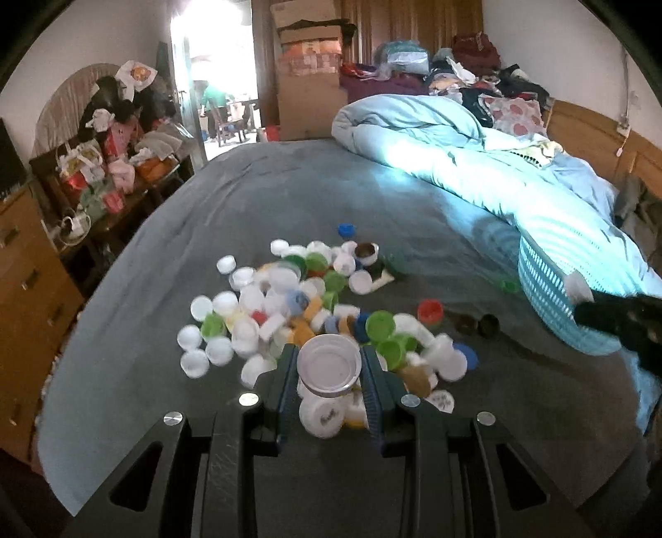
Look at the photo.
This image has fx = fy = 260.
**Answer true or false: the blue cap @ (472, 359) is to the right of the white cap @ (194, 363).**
true

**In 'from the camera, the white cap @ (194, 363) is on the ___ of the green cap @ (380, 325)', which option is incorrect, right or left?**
right

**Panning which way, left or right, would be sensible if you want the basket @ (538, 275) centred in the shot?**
right

